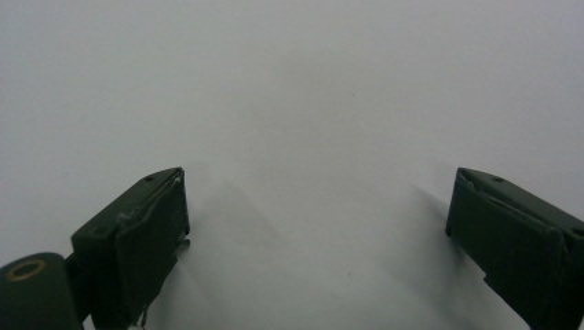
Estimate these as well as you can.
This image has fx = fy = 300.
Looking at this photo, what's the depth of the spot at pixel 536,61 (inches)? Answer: 5.5 in.
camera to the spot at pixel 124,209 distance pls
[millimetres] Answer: 65 mm.
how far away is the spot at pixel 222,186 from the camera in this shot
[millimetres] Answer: 109 mm.
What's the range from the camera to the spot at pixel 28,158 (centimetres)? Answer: 11.4 cm.
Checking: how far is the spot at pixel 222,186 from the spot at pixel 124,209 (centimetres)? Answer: 4.5 cm.
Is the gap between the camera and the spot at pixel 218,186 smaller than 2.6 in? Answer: No.
